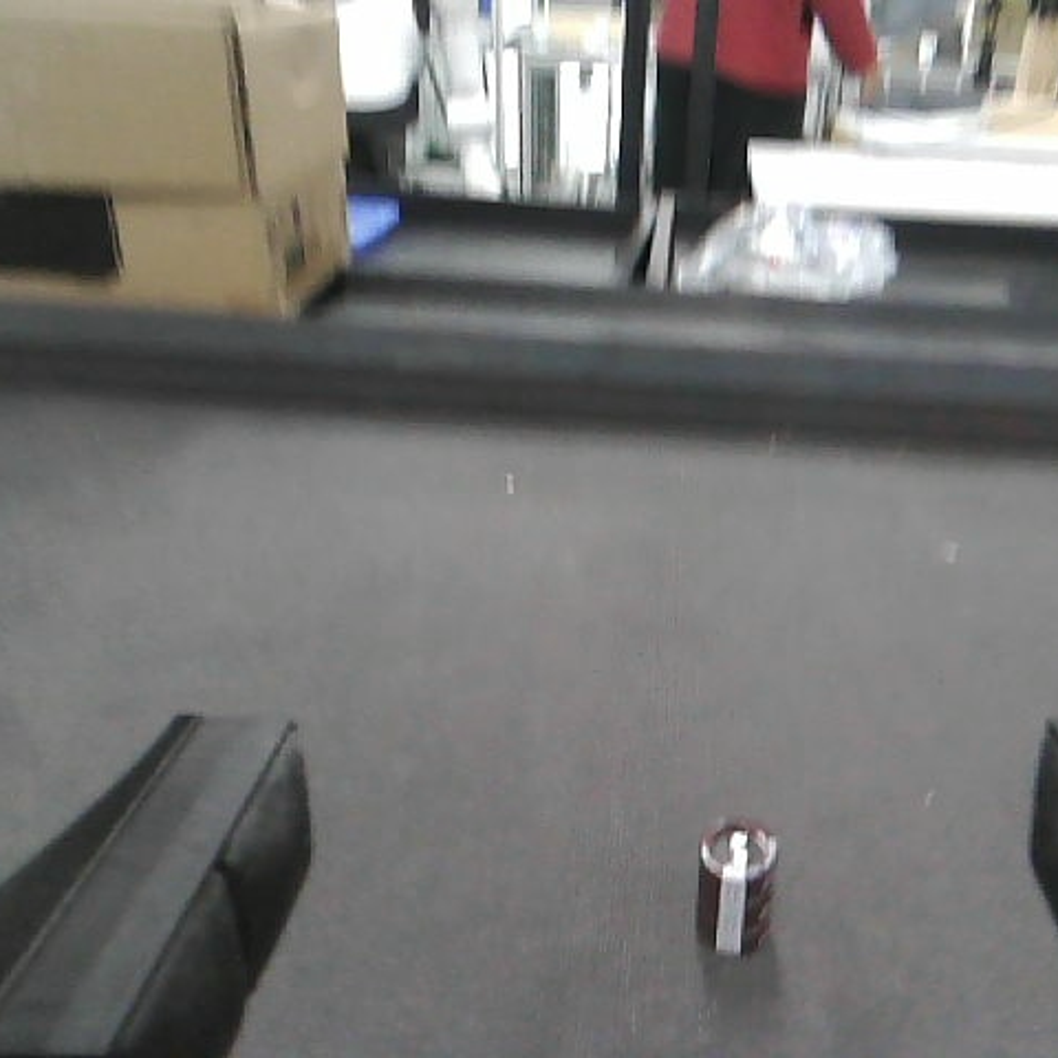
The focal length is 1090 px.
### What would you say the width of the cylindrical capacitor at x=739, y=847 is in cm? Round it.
3

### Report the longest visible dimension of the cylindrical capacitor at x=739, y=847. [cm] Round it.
5

